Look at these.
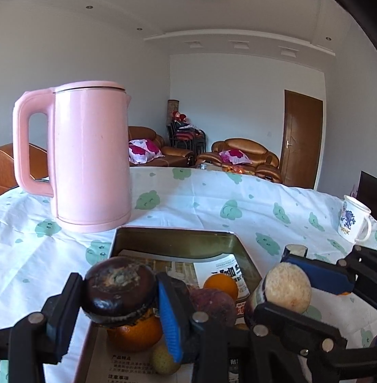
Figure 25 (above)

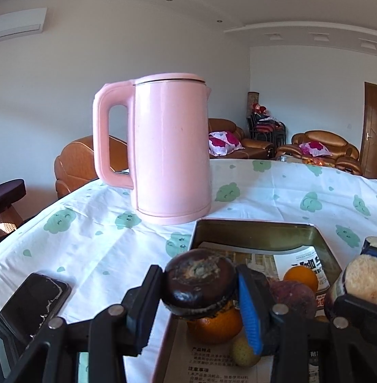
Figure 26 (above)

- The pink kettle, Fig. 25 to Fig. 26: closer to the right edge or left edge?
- right edge
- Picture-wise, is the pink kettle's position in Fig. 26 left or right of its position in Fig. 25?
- right
